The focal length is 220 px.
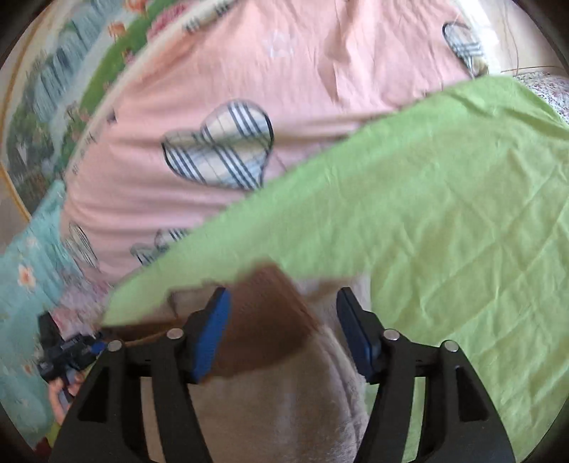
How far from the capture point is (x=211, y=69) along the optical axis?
28.5cm

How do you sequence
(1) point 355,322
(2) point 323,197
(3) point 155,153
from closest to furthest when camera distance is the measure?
(1) point 355,322
(2) point 323,197
(3) point 155,153

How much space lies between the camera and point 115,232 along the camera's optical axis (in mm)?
438

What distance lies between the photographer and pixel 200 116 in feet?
1.036

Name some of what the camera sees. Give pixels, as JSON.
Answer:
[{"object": "brown hem", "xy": [263, 321]}]

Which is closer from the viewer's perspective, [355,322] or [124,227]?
[355,322]

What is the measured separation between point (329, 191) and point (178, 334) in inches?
10.55

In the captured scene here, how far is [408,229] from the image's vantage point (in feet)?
0.634

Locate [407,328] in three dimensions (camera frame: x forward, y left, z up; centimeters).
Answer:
(13.7, -9.3, -6.9)

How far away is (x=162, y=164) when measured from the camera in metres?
0.357

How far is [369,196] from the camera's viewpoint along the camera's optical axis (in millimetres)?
250

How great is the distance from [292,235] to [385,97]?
0.280 m

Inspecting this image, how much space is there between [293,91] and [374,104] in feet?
0.440

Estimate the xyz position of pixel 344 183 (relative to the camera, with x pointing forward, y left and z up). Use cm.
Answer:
(28.9, -8.5, 7.2)

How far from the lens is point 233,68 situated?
287 mm

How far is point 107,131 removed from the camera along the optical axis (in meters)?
0.319

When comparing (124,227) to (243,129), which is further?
(124,227)

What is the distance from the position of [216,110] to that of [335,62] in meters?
0.215
